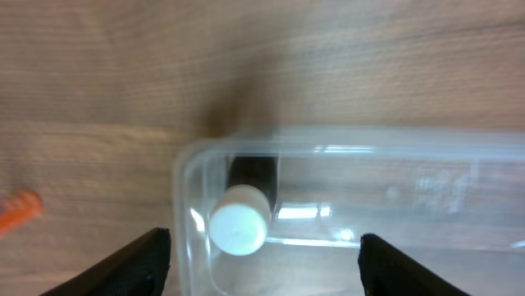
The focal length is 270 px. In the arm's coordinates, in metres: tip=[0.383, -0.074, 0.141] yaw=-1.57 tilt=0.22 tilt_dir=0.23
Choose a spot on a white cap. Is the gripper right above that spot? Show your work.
White cap: at (241, 214)
Where the gripper would land: (265, 204)
Offset right in the image: about -0.010 m
Offset up in the image: about -0.004 m
Image right, in the arm's axes = (cos(yaw), sin(yaw)) = (cos(-1.57), sin(-1.57)) = (0.001, -1.000)
Image up, in the arm's axes = (-sin(yaw), cos(yaw)) = (1.000, 0.001)
Move = offset right * image right + offset up * image up = -0.010 * (0.001, -1.000) + (-0.004) * (1.000, 0.001) = (-0.004, 0.010) m
Goal = tip + move = (0.383, -0.074) + (-0.004, 0.010) = (0.379, -0.064) m
Distance to move = sqrt((-0.004)^2 + 0.010^2) = 0.011 m
Lined up (within 0.02 m)? 0.011 < 0.02, so yes
